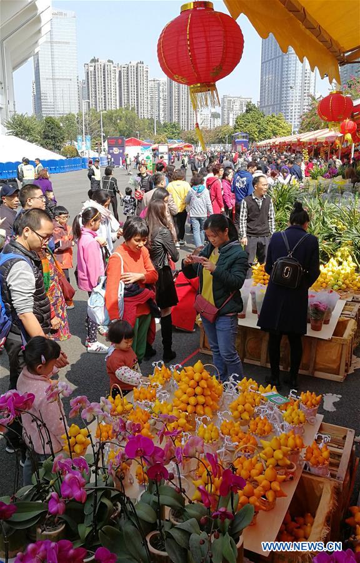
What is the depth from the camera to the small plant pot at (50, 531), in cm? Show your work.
Opposite edges: (36, 536), (65, 530)
Real size parallel to the image plane ≈ 9.8 cm
Size in pixels = √((65 − 36)² + (536 − 530)²) = 30 px
Focal length ≈ 460 px
Depth = focal length × real size / size in pixels = 460 × 9.8 / 30 = 150.3 cm
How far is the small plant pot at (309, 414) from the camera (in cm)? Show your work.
Opposite edges: (300, 406), (317, 410)
Real size parallel to the image plane ≈ 11.1 cm
Size in pixels = √((317 − 300)² + (410 − 406)²) = 17 px
Depth = focal length × real size / size in pixels = 460 × 11.1 / 17 = 300.4 cm
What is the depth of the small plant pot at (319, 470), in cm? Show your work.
Opposite edges: (308, 469), (329, 471)
Real size parallel to the image plane ≈ 11.3 cm
Size in pixels = √((329 − 308)² + (471 − 469)²) = 21 px
Depth = focal length × real size / size in pixels = 460 × 11.3 / 21 = 247.5 cm
